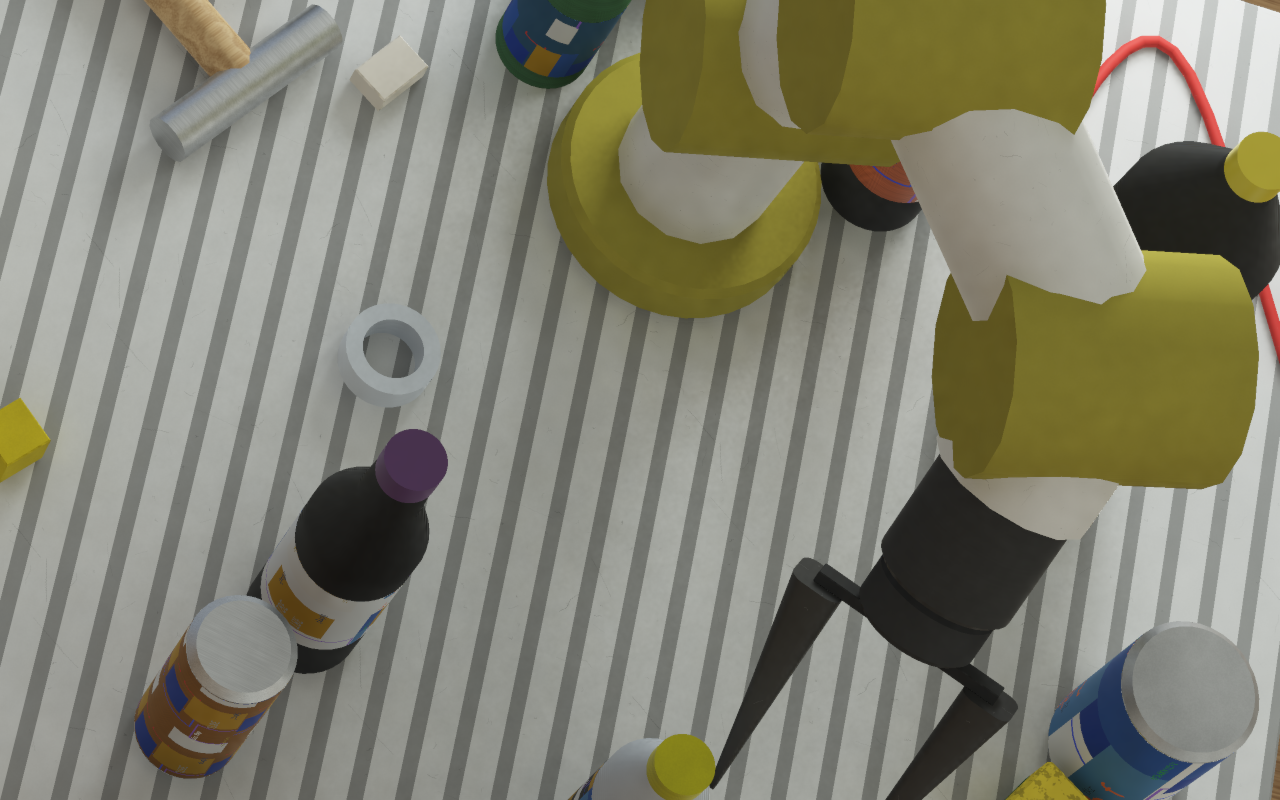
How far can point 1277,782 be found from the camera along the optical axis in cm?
337.3

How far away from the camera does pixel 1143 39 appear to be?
8.695ft

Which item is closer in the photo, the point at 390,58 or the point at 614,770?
the point at 614,770

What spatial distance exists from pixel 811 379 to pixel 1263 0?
117.6cm

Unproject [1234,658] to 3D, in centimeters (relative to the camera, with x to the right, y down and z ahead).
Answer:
(29.8, 13.0, 241.3)

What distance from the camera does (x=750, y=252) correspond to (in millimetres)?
2501

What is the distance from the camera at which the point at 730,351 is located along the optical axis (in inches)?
99.07

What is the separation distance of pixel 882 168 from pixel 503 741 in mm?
365

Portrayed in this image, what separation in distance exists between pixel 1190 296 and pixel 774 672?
11.04 inches

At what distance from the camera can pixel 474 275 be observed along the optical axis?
8.166 feet

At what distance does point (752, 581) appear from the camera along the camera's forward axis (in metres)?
2.47

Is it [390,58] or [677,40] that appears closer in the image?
[677,40]

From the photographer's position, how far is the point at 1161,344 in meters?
2.17

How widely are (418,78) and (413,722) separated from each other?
35.0 centimetres

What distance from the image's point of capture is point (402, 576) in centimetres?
226.7

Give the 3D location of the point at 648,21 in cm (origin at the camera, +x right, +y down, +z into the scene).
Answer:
(0.4, -18.8, 239.6)

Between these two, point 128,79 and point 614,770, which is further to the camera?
point 128,79
